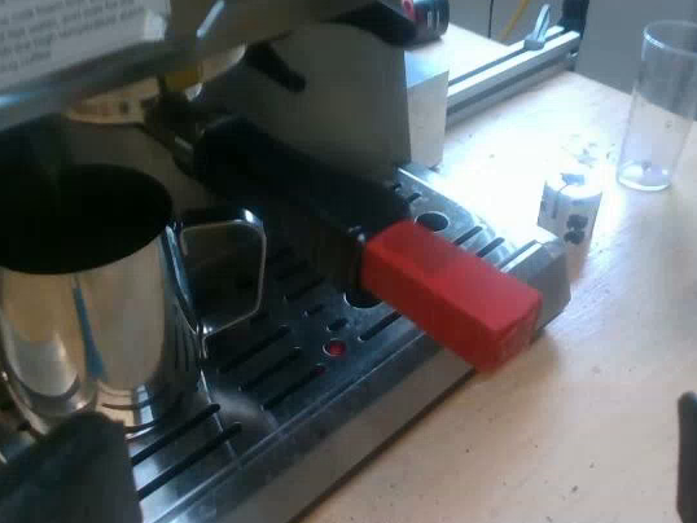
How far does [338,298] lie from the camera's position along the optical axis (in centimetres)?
40.1

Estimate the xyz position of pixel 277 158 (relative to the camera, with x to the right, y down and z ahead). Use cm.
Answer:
(-2.1, -3.0, 23.4)

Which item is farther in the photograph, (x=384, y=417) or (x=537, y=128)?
(x=537, y=128)

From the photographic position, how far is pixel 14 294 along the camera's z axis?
0.911 feet

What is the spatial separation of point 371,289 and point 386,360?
0.164m

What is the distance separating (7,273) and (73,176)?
56 millimetres

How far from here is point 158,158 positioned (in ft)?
1.169

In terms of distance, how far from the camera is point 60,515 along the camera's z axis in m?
0.099

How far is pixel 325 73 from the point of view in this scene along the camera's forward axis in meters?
0.429

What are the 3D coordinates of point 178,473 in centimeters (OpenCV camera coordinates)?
(-6.8, 8.4, 31.6)

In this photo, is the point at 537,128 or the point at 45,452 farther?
the point at 537,128

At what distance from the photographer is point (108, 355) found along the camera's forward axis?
0.986ft

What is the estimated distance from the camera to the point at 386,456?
39.1 centimetres

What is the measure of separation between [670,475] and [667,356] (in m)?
0.088

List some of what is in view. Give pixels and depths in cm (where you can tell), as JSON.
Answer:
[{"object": "wooden worktop", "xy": [591, 387], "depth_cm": 43.0}, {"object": "drip tray", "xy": [294, 394], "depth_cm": 34.9}, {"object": "measuring glass", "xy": [667, 101]}, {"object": "steel mug", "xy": [73, 297], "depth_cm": 27.8}, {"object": "holder", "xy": [384, 251], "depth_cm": 20.5}, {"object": "espresso machine", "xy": [347, 101], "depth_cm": 44.9}]

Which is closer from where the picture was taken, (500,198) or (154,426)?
(154,426)

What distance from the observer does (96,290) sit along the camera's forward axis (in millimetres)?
279

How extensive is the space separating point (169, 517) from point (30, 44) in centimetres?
18.5
